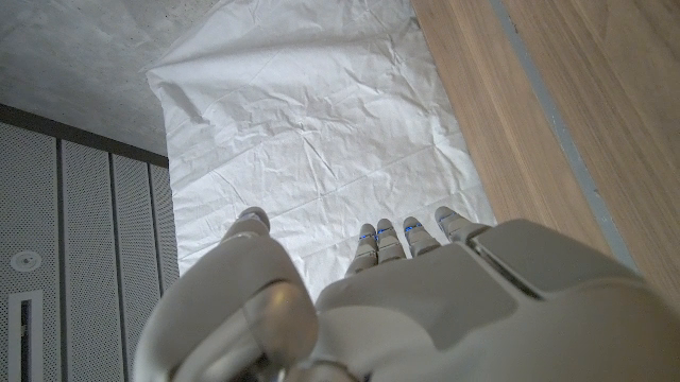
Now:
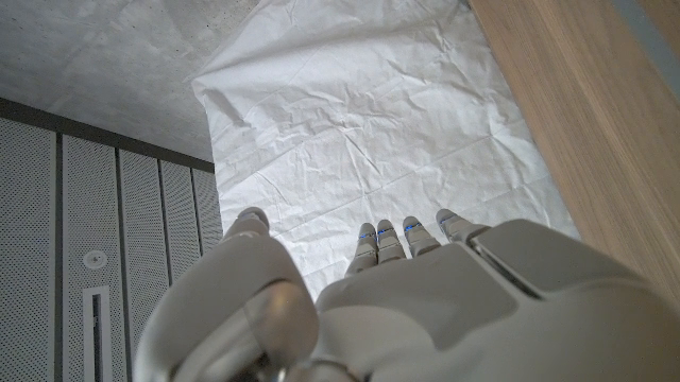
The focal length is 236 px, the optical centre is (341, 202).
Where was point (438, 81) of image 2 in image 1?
[389, 91]
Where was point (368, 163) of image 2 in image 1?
[324, 166]
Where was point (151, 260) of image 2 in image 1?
[96, 262]
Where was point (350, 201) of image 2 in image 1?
[305, 202]
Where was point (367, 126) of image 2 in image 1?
[324, 130]
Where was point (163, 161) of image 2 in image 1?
[115, 155]
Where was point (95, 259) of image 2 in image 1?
[25, 261]
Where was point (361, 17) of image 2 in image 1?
[322, 24]
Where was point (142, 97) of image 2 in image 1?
[91, 84]
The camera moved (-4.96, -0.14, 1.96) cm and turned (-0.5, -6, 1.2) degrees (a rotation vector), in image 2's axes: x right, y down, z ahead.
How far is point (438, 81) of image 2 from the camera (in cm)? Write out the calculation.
In image 1: (389, 91)
Lens distortion: small, but non-square pixels can throw off triangulation
Depth ≈ 54.0 cm
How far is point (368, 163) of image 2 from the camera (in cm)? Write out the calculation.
In image 1: (324, 166)
Lens distortion: small
Corrected for the turn = (324, 166) rotated by (0.5, 6, -1.2) degrees = (348, 164)
Disparity in x = 348 − 368 = -20 px
Pixels from centre = 348 − 341 = 7 px
Depth = (focal length × move right − pixels from centre × move ahead) ÷ disparity = (236 × (-4.96) − 7 × 1.96) ÷ (-20) = (-1170.56 − 13.72) ÷ (-20) = -1184.28 ÷ (-20) = 59.2 cm
